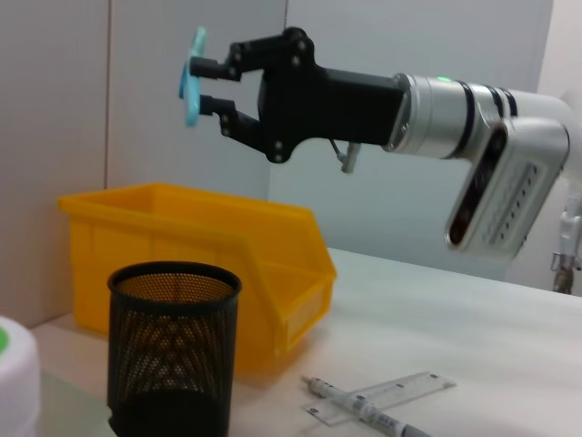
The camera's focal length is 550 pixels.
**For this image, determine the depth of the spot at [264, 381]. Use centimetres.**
It's roughly 44.5 centimetres from the lens.

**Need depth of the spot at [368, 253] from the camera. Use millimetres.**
About 940 millimetres.

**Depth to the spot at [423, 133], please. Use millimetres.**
Its depth is about 360 millimetres.

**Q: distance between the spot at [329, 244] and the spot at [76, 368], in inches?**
About 22.5 inches, straight-line.

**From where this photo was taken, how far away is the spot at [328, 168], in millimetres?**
Close to 926 millimetres.

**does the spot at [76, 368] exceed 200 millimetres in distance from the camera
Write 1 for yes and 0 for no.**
1

